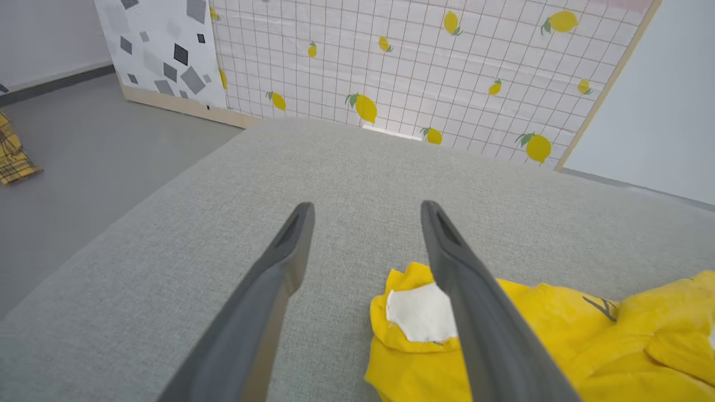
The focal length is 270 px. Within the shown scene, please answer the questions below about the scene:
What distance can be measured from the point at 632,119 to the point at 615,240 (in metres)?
0.951

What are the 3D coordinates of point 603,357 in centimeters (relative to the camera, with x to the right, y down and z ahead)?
(15.3, 10.5, 15.8)

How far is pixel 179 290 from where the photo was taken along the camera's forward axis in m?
0.205

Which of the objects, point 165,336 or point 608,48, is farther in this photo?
point 608,48

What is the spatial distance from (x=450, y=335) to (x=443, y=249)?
0.112 m

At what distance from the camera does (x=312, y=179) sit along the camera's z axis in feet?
1.057

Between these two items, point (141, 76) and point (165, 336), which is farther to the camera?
point (141, 76)

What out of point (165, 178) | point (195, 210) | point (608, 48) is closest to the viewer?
point (195, 210)

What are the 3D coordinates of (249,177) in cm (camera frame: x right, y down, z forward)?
(-12.8, -1.4, 32.2)

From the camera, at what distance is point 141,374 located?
16.1 cm

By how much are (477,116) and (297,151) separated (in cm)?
69.0

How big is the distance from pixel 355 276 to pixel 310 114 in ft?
2.798

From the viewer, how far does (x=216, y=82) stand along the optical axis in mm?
1005

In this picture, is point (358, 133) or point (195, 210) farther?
point (358, 133)

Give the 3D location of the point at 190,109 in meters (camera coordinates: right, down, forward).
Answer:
(-0.694, -0.329, 1.115)

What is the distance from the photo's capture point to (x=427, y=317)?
17.1 centimetres

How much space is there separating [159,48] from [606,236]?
1.361 metres

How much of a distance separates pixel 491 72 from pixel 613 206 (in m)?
0.559

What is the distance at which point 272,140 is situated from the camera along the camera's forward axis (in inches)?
15.82

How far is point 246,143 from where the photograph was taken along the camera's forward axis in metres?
0.394

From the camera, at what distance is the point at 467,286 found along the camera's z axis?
6.9cm

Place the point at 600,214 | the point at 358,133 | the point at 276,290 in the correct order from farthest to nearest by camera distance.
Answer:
the point at 358,133 > the point at 600,214 > the point at 276,290

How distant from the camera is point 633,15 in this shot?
625 mm
